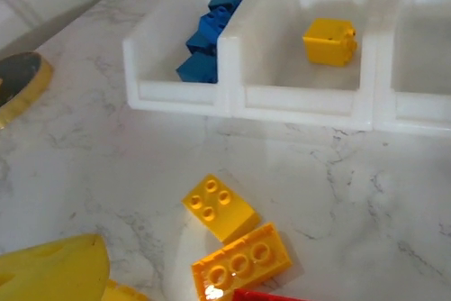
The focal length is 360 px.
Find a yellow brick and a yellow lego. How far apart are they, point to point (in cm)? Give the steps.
Yellow brick: at (330, 45), depth ≈ 33.0 cm
Yellow lego: at (257, 257), depth ≈ 23.8 cm
Gap across the image ≈ 17.3 cm
Depth gap = 33.0 - 23.8 = 9.2 cm
Total distance = √(gap across the image² + depth gap²) = √(17.3² + 9.2²) = 19.6 cm
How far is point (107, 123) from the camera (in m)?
0.394
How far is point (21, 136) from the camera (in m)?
0.424
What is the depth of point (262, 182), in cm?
28.8
